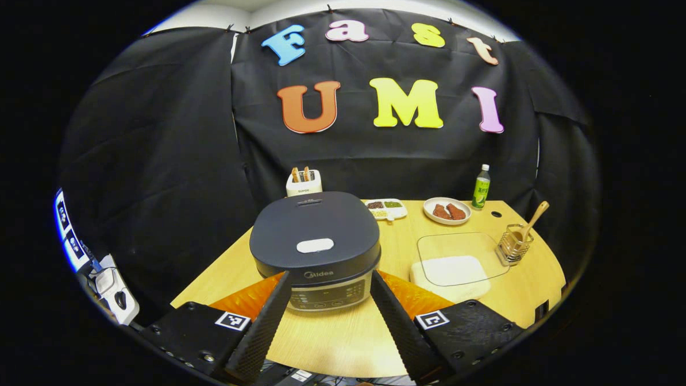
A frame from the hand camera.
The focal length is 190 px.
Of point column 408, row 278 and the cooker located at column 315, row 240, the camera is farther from point column 408, row 278.
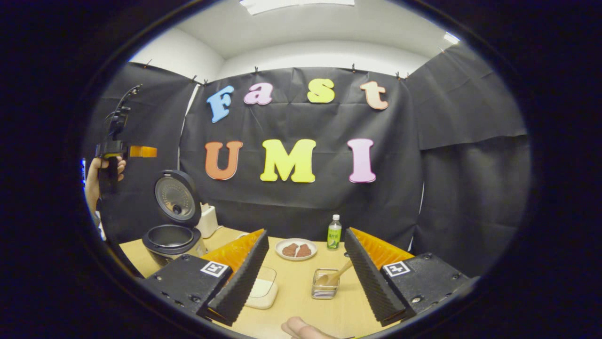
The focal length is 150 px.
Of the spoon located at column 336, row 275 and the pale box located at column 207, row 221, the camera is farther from the pale box.
